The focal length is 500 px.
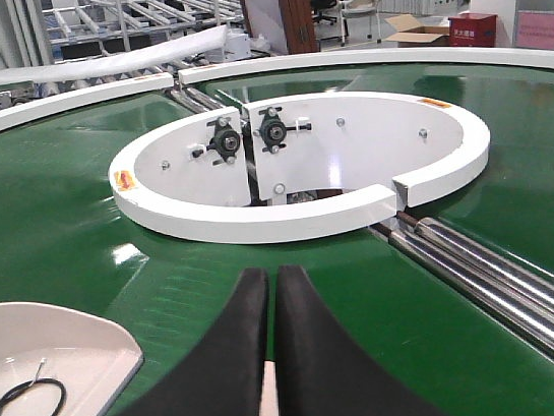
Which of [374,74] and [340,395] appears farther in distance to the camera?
[374,74]

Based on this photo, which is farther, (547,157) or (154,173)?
(154,173)

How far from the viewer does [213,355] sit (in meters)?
0.085

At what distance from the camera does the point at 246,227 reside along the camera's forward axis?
0.618 m

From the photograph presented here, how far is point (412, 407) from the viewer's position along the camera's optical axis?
72mm

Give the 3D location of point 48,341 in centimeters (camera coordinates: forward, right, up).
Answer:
(49.6, -22.0, -12.8)

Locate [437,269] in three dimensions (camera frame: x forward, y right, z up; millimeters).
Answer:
(563, 176, -67)

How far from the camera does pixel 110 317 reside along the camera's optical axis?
1.746ft

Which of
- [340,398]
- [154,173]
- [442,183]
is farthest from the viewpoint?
[154,173]

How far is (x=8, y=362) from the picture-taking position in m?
0.489

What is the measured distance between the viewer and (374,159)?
43.67 inches

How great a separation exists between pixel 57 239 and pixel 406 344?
1.605 ft

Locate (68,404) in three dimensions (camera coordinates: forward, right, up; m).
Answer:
(0.437, -0.175, -0.165)

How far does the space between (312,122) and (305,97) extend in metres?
0.060

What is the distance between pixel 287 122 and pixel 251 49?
1.128m

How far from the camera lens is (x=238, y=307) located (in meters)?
0.103

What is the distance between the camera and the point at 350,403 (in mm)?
72

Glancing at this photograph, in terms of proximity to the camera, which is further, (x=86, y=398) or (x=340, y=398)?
(x=86, y=398)

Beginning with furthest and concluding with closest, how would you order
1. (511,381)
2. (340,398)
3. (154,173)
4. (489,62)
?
(489,62), (154,173), (511,381), (340,398)

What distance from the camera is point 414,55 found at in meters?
1.529

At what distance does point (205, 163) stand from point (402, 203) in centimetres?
51.2

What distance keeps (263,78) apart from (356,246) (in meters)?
1.050

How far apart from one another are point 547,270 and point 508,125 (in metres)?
0.494
